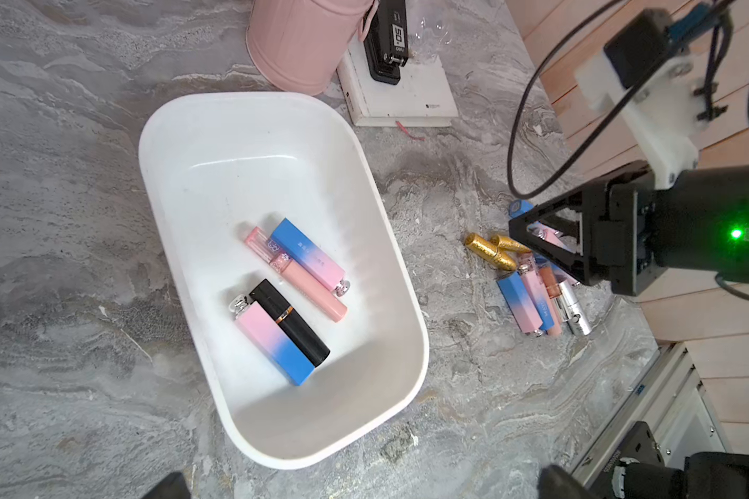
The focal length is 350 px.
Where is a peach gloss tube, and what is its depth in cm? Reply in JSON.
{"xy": [269, 251], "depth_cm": 29.5}
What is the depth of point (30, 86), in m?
0.255
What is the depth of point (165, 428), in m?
0.248
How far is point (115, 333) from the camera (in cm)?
24.6
